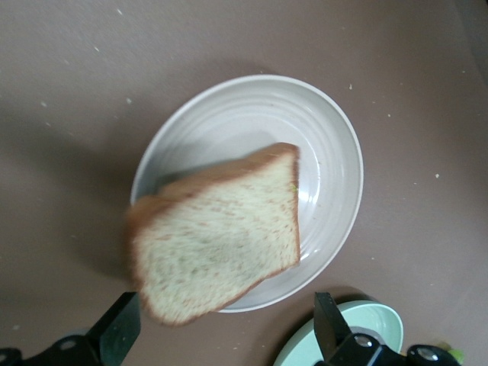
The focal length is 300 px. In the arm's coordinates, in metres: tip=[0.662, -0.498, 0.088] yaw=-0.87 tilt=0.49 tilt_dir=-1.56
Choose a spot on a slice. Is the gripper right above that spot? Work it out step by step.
Slice: at (217, 232)
Going straight down, the gripper lands at: (205, 254)
Gap right in the picture ≈ 0.010 m
Gap up in the picture ≈ 0.013 m
Picture right, in the arm's axes = (cos(yaw), sin(yaw)) = (cos(-0.87), sin(-0.87)) = (0.645, -0.764)
Picture up, in the arm's axes = (-sin(yaw), cos(yaw)) = (0.764, 0.645)
Move = gap right · picture right + gap up · picture up = 0.010 · (0.645, -0.764) + 0.013 · (0.764, 0.645) = (0.016, 0.001) m
New position = tip + move = (0.662, -0.498) + (0.016, 0.001) = (0.678, -0.497) m
Distance to move = √(0.016² + 0.001²) = 0.016 m
Lined up (within 0.02 m)? 0.016 < 0.02, so yes
